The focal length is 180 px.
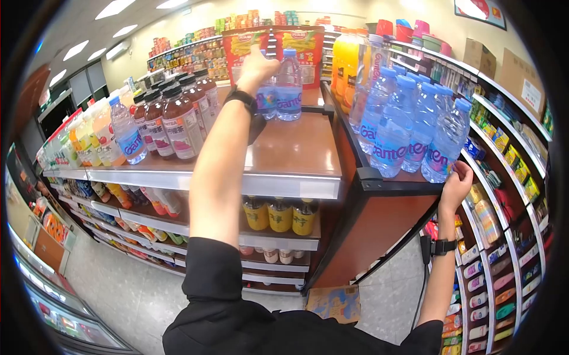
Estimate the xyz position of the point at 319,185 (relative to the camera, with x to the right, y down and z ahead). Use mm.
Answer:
(68, 6, 329)

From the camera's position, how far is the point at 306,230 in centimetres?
50.2

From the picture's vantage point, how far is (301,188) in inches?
13.17

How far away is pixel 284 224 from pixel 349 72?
468 mm

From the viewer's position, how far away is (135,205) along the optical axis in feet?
2.079

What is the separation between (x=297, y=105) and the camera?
0.439 m

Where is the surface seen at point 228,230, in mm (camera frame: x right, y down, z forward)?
(-70, 63, 222)

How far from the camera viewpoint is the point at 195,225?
21.0 cm

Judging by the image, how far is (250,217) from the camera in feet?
1.622

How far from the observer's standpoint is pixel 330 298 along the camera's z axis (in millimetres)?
906

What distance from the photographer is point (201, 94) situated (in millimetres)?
358

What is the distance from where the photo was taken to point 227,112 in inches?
10.33

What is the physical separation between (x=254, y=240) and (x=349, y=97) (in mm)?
511

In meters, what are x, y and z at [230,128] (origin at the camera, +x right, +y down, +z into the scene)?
(-0.076, -0.078, 0.251)

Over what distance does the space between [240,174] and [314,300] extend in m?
0.985
